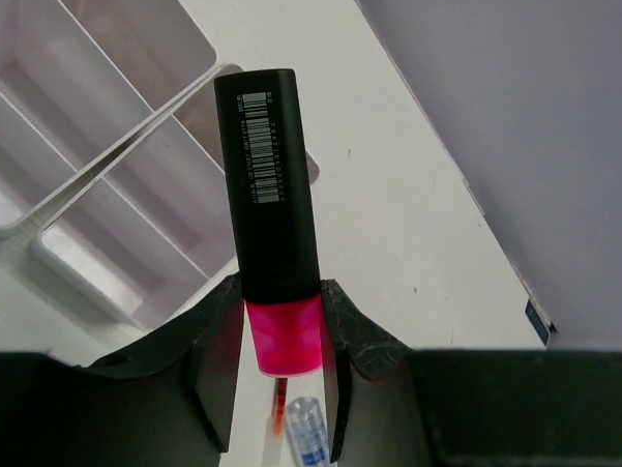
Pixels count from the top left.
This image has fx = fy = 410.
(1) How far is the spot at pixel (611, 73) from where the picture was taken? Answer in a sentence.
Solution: From where the picture was taken, the spot at pixel (611, 73) is about 48.4 cm away.
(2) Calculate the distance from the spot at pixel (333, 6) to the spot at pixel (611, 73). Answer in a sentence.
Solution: Going straight from the spot at pixel (333, 6) to the spot at pixel (611, 73) covers 33.5 cm.
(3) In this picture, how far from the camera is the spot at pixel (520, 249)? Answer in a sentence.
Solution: The photo places the spot at pixel (520, 249) at a depth of 74.8 cm.
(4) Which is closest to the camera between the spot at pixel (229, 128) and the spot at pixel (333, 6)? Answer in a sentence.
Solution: Between the spot at pixel (229, 128) and the spot at pixel (333, 6), the lens is nearest to the spot at pixel (229, 128).
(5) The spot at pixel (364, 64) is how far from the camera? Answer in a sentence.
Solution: From the viewpoint of this photo, the spot at pixel (364, 64) is 53.3 cm away.
